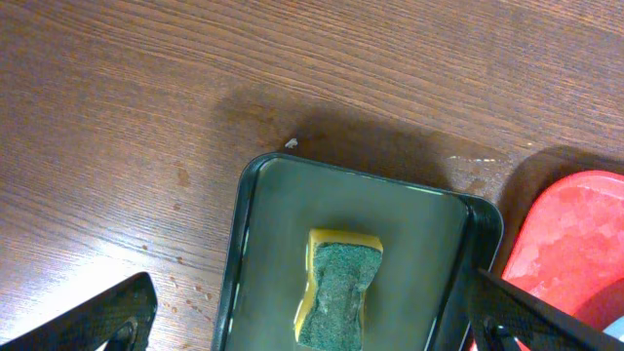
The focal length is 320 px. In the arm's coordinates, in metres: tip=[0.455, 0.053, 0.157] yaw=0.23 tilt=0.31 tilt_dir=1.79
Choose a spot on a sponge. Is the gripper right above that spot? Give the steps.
Sponge: at (343, 259)
Where the gripper would land: (311, 187)
Gap right in the picture ≈ 0.024 m
Gap up in the picture ≈ -0.048 m
Picture right, in the arm's axes = (cos(yaw), sin(yaw)) = (cos(0.23), sin(0.23)) = (0.974, 0.228)
Picture up, in the arm's axes = (-sin(yaw), cos(yaw)) = (-0.228, 0.974)
Move = gap right × picture right + gap up × picture up = 0.024 × (0.974, 0.228) + (-0.048) × (-0.228, 0.974) = (0.034, -0.041) m
Goal = tip + move = (0.455, 0.053) + (0.034, -0.041) = (0.489, 0.012) m
Distance to move = √(0.034² + (-0.041)²) = 0.053 m
Lined up (within 0.02 m)? 0.053 ≥ 0.02, so no
